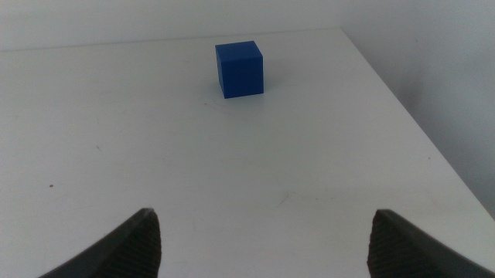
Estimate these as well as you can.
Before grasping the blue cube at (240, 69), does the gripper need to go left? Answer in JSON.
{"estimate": true}
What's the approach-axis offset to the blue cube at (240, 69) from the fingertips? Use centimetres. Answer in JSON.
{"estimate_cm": 32.8}
